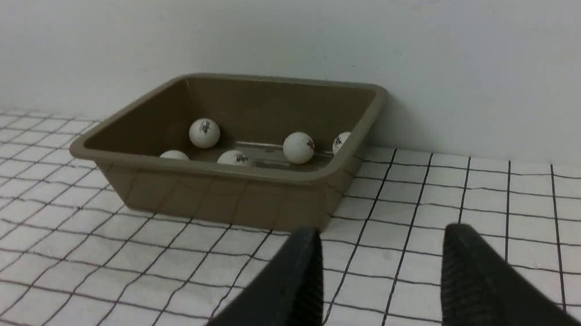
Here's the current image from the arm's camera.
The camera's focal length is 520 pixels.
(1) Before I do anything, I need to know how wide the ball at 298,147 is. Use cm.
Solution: 3.8 cm
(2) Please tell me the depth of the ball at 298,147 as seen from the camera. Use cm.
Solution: 63.7 cm
